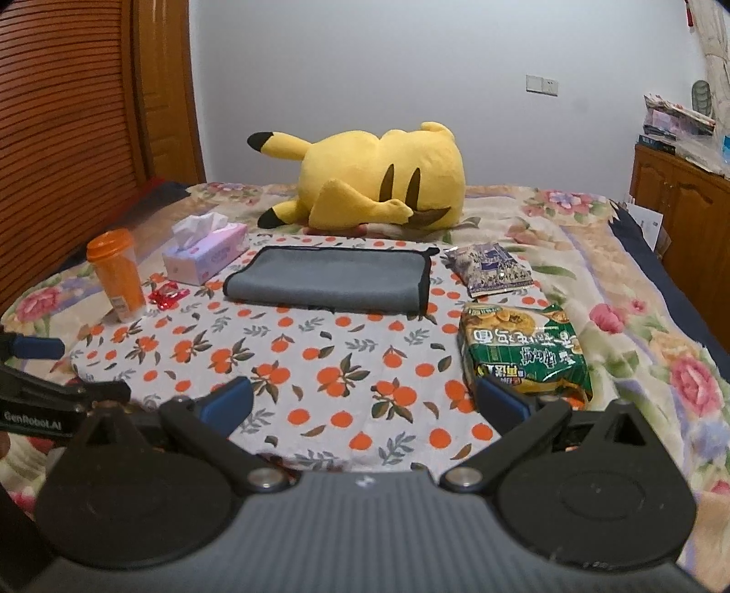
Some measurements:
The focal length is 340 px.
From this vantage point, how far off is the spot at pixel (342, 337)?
41.8 cm
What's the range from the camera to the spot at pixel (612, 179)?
142.8 cm
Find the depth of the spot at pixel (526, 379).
30.3 cm
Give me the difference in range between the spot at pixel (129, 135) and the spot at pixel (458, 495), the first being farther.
75.5 cm
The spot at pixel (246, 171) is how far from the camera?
191.8 cm
